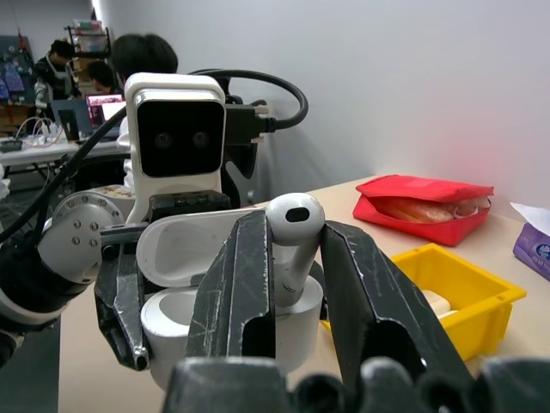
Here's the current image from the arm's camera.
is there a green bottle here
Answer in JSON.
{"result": false}

Depth order question: does the spot at (337, 329) come after the spot at (295, 329) going away from the camera? Answer in JSON.
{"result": false}

Which is the more faraway one, the spot at (143, 350) or the spot at (96, 195)? Answer in JSON.
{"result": "spot at (96, 195)"}

